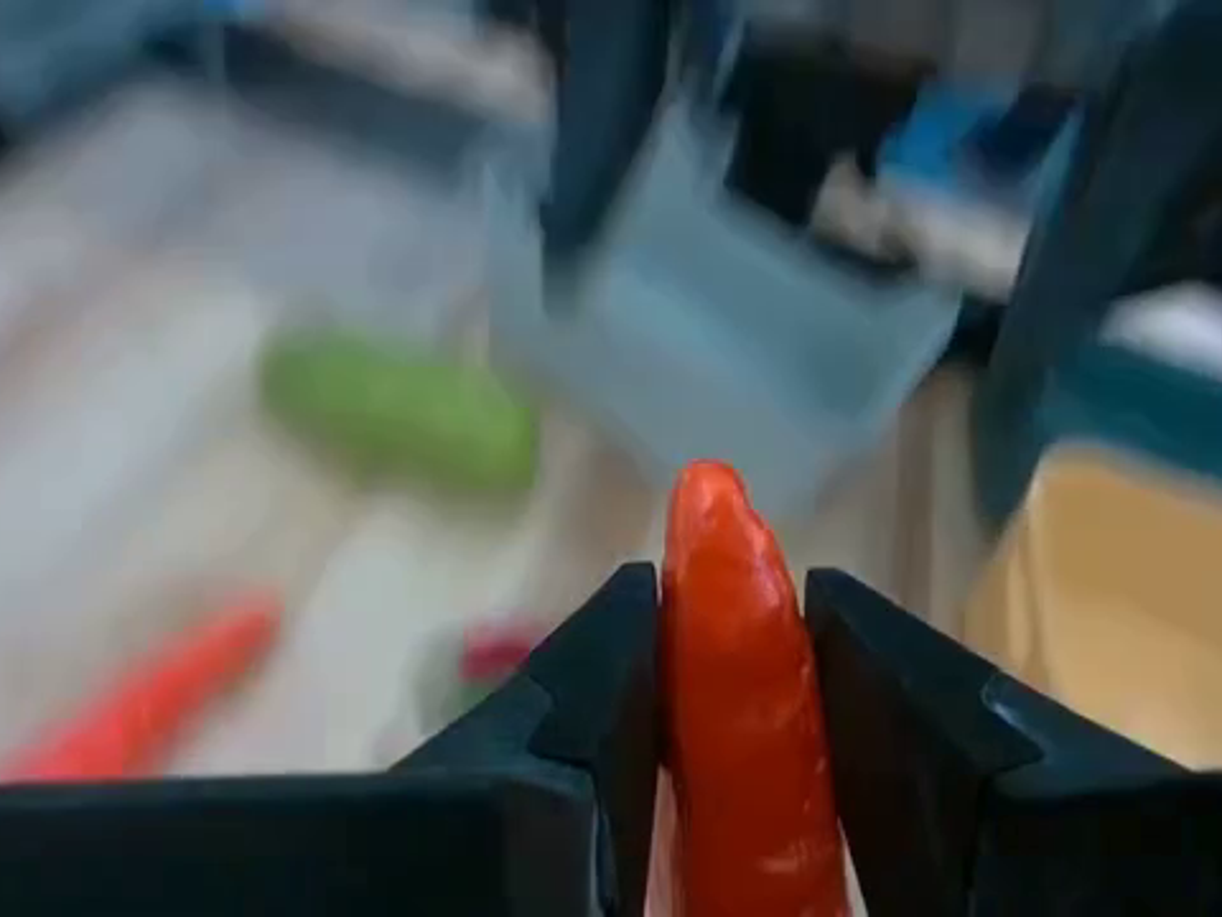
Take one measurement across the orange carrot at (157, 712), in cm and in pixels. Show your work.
Real span ~ 2.4 cm
Edge pixels: (129, 675), (177, 737)
Apparent span = sqrt((177 - 129)**2 + (737 - 675)**2) = 78 px
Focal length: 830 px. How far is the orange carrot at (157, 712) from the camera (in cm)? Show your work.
Distance from the camera = focal length * real span / apparent span = 830 * 2.4 / 78 = 25.5 cm
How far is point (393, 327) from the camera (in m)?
0.41
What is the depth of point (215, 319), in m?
0.39
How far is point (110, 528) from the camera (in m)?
0.31
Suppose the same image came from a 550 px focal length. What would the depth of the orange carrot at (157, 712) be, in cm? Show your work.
Distance from the camera = focal length * real span / apparent span = 550 * 2.4 / 78 = 16.9 cm
